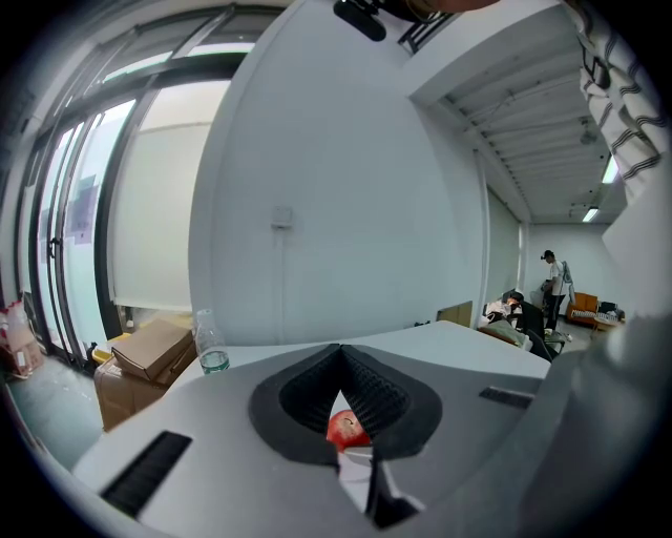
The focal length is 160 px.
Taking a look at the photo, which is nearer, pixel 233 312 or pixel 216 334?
pixel 216 334

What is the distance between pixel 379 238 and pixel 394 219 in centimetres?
15.1

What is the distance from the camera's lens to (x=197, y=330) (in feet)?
0.82

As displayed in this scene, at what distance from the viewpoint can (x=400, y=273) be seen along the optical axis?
2.830 ft

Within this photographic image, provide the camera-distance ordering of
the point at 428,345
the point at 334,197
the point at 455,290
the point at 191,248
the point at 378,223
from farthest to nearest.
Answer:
the point at 455,290 > the point at 378,223 > the point at 334,197 > the point at 428,345 > the point at 191,248

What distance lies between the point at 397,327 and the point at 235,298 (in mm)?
861

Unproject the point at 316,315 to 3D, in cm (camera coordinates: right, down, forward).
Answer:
(-9.3, 22.0, 69.3)

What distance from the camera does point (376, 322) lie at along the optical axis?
2.692 feet

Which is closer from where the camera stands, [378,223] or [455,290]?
[378,223]

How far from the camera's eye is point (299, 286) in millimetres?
660

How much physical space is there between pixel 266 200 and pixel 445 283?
1262 millimetres

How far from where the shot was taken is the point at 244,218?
55.8 cm

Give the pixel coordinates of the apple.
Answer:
(343,427)

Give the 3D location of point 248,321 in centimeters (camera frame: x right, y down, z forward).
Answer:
(-36.6, 22.3, 58.5)

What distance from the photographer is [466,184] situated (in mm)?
1146

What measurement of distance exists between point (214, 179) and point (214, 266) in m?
0.35

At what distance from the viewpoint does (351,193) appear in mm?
716

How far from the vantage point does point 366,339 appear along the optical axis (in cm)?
63.3
